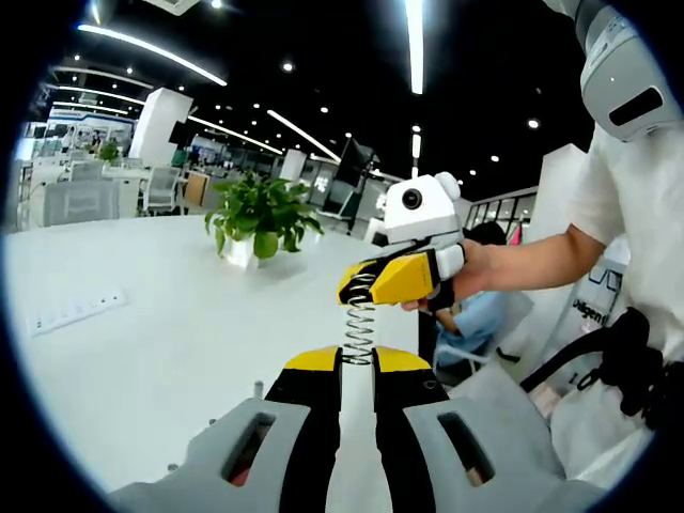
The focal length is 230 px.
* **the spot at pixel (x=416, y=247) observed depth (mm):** 221
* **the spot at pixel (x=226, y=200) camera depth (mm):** 608
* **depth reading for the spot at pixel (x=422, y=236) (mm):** 223
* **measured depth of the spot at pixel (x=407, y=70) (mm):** 2256
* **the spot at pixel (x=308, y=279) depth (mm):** 743
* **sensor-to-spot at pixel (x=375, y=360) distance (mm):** 95
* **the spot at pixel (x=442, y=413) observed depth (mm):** 51
